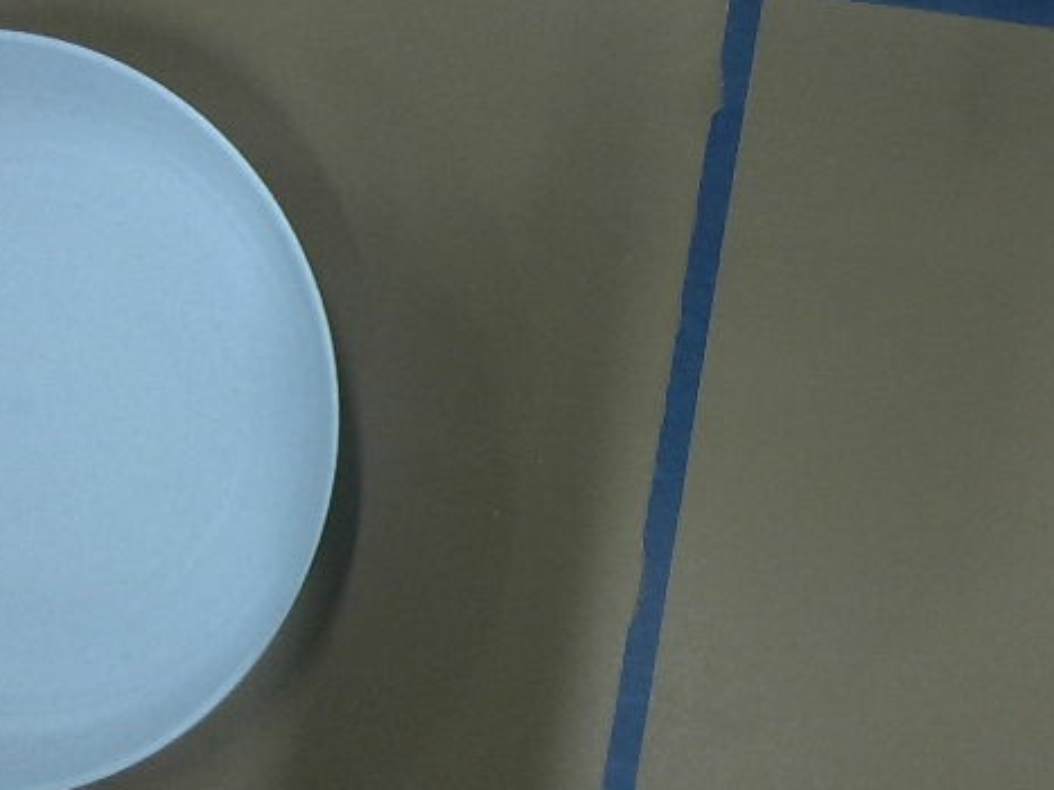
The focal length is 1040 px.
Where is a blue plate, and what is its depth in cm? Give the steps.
Pixel: (89, 405)
Opposite edges: (134, 71), (134, 764)
Span in the image = 764 - 71 = 693 px
Real span ≈ 20.6 cm
Depth = focal length * real span / span in the image = 1040 * 20.6 / 693 = 30.9 cm
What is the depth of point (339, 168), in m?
0.330
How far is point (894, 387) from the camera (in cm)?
31.8
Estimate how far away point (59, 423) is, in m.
0.331
